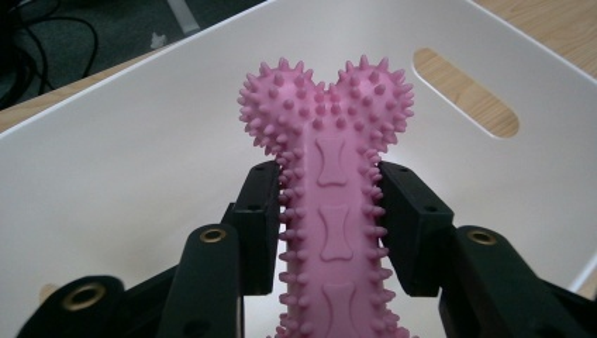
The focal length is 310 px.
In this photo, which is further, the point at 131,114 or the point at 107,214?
the point at 107,214

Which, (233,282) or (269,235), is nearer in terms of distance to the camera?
(233,282)

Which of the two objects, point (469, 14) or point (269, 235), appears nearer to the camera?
point (269, 235)

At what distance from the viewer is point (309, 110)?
0.316 feet

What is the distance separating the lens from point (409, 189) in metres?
0.08

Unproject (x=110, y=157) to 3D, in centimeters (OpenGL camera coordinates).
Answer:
(-10.6, 0.7, -17.2)

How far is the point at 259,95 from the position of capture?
9.7cm

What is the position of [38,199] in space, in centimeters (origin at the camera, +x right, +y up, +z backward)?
(-13.3, -1.5, -15.5)

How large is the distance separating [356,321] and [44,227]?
0.17m

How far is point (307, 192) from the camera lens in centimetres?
9.0

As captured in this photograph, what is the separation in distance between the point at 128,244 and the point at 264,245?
0.19 metres

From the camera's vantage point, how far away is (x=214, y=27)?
0.16 meters

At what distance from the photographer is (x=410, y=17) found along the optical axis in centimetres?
19.6

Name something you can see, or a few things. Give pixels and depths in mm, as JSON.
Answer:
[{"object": "white bin", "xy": [127, 175], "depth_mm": 188}, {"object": "pink bone", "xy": [331, 217], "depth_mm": 87}, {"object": "slot handle", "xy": [465, 102], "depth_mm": 318}]

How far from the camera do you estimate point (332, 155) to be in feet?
0.31

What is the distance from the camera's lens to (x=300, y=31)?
0.639 ft

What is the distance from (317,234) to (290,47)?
0.494 ft

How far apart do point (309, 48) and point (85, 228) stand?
0.603ft
